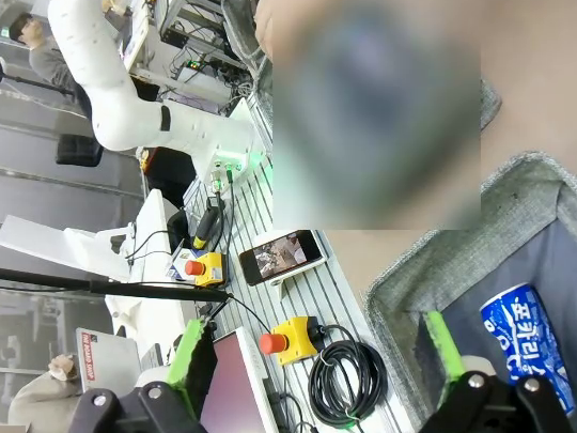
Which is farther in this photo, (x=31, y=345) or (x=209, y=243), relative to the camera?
(x=31, y=345)

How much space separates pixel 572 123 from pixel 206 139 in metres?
0.77

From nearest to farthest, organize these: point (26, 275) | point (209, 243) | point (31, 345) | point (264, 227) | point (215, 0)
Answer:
point (26, 275) < point (264, 227) < point (209, 243) < point (215, 0) < point (31, 345)

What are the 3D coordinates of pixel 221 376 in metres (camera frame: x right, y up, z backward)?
(-0.152, -0.359, -0.809)

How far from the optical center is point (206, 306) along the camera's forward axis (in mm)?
979

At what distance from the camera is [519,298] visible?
275 mm

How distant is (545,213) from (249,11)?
29.13 inches

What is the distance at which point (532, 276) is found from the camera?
0.30m

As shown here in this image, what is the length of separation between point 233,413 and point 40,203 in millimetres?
3192

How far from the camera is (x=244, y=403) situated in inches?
29.45

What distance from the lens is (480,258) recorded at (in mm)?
346

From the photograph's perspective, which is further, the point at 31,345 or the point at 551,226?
the point at 31,345

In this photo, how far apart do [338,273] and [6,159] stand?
11.901ft

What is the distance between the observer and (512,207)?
1.048 feet

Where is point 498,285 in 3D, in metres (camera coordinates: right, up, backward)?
(0.202, -0.068, -0.331)

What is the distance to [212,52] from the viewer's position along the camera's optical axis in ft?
7.30

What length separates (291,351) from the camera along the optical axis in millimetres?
670

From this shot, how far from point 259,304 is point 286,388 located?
0.20 metres

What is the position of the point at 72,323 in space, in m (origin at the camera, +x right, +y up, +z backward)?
(-1.771, -0.867, -2.733)

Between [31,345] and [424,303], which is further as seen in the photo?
[31,345]

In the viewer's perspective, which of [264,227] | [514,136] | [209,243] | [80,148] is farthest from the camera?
[80,148]

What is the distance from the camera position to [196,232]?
1.05 m

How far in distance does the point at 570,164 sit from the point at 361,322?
16.98 inches
